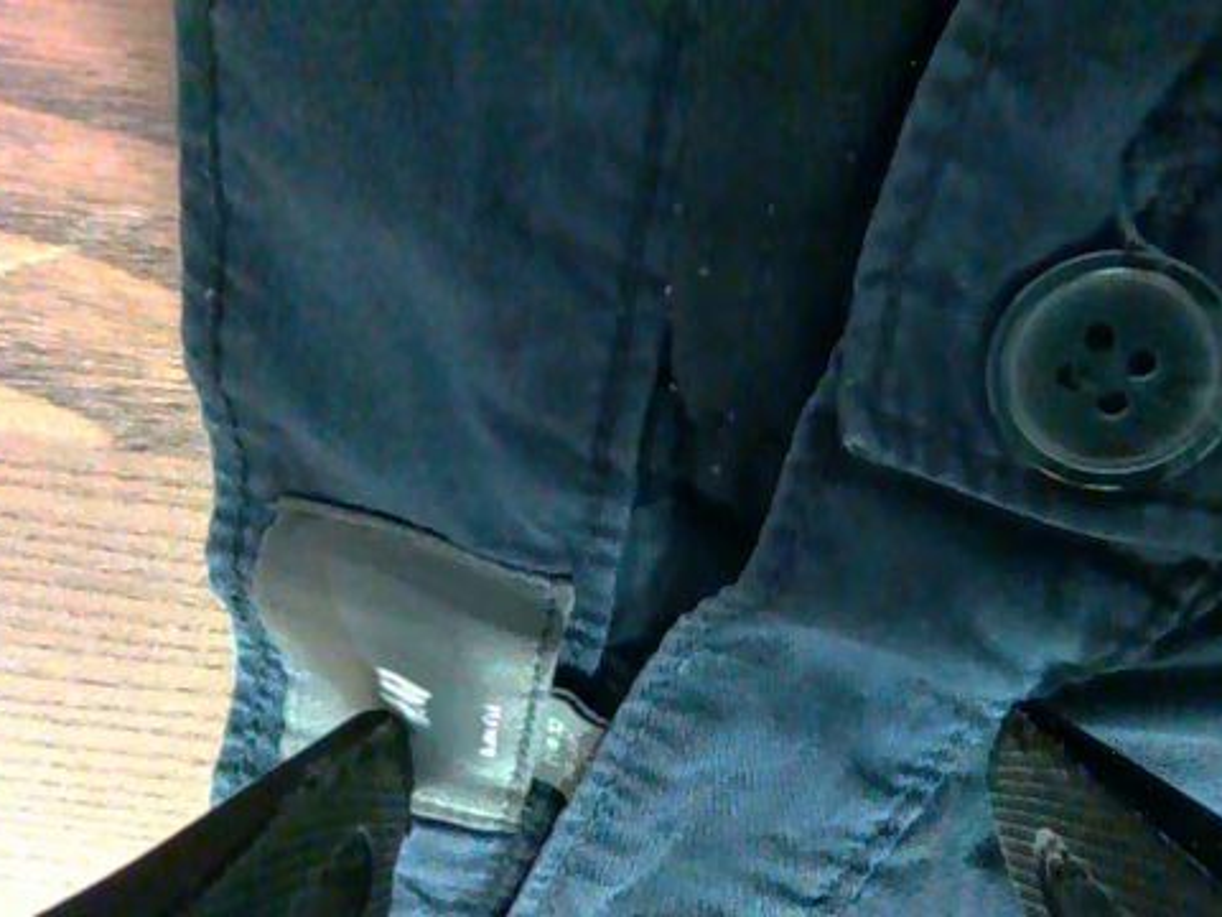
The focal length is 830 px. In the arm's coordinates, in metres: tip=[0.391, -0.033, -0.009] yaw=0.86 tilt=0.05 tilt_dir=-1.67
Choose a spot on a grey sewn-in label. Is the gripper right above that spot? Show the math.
Grey sewn-in label: at (418, 632)
Spot straight below the gripper: (695, 752)
Gap right in the image ≈ -0.030 m
Gap up in the image ≈ 0.018 m
Image right, in the arm's axes = (cos(yaw), sin(yaw)) = (cos(0.86), sin(0.86)) = (0.652, 0.758)
Image up, in the arm's axes = (-sin(yaw), cos(yaw)) = (-0.758, 0.652)
Move = gap right × image right + gap up × image up = -0.030 × (0.652, 0.758) + 0.018 × (-0.758, 0.652) = (-0.033, -0.011) m
Goal = tip + move = (0.391, -0.033) + (-0.033, -0.011) = (0.358, -0.044) m
Length of the move = √((-0.033)² + (-0.011)²) = 0.035 m
Lined up (within 0.02 m)? 0.035 ≥ 0.02, so no
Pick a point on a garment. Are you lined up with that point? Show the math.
Garment: at (614, 245)
Spot straight below the gripper: (695, 752)
Gap right in the image ≈ -0.008 m
Gap up in the image ≈ 0.058 m
Image right, in the arm's axes = (cos(yaw), sin(yaw)) = (cos(0.86), sin(0.86)) = (0.652, 0.758)
Image up, in the arm's axes = (-sin(yaw), cos(yaw)) = (-0.758, 0.652)
Move = gap right × image right + gap up × image up = -0.008 × (0.652, 0.758) + 0.058 × (-0.758, 0.652) = (-0.049, 0.032) m
Goal = tip + move = (0.391, -0.033) + (-0.049, 0.032) = (0.342, -0.001) m
Length of the move = √((-0.049)² + 0.032²) = 0.059 m
Lined up (within 0.02 m)? 0.059 ≥ 0.02, so no
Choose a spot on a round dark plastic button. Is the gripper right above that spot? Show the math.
Round dark plastic button: at (1118, 370)
Spot straight below the gripper: (695, 752)
Gap right in the image ≈ 0.035 m
Gap up in the image ≈ 0.050 m
Image right, in the arm's axes = (cos(yaw), sin(yaw)) = (cos(0.86), sin(0.86)) = (0.652, 0.758)
Image up, in the arm's axes = (-sin(yaw), cos(yaw)) = (-0.758, 0.652)
Move = gap right × image right + gap up × image up = 0.035 × (0.652, 0.758) + 0.050 × (-0.758, 0.652) = (-0.015, 0.059) m
Goal = tip + move = (0.391, -0.033) + (-0.015, 0.059) = (0.376, 0.026) m
Length of the move = √((-0.015)² + 0.059²) = 0.061 m
Lined up (within 0.02 m)? 0.061 ≥ 0.02, so no
